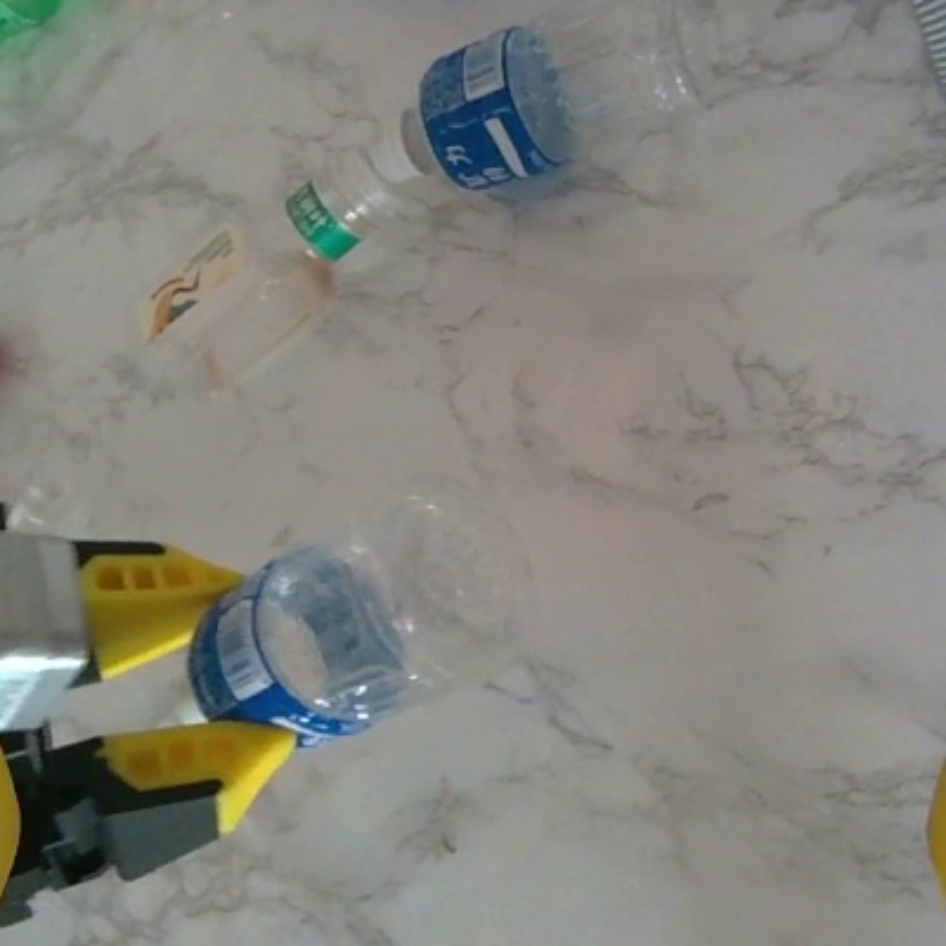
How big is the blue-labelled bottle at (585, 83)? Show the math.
True size ≈ 16.8 cm
Opposite edges: (377, 167), (714, 31)
Size in the image = sqrt((714 - 377)^2 + (167 - 31)^2) = 363 px
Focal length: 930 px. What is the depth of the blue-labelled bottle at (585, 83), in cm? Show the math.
Distance from the camera = focal length * true size / size in the image = 930 * 16.8 / 363 = 43.0 cm
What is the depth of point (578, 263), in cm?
42.9
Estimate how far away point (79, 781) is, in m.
0.274
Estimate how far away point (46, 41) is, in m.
0.726
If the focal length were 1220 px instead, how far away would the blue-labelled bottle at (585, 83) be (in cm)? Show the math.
Distance from the camera = focal length * true size / size in the image = 1220 * 16.8 / 363 = 56.5 cm
